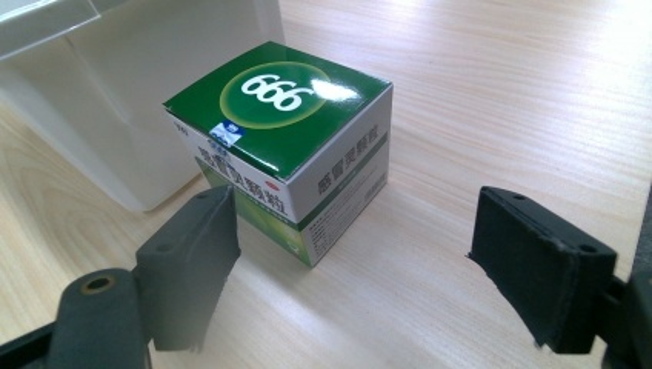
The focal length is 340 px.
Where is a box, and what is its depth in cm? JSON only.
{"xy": [296, 131], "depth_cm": 14.1}
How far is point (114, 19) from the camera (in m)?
0.146
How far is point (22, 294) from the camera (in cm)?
19.1
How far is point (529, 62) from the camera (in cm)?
28.0
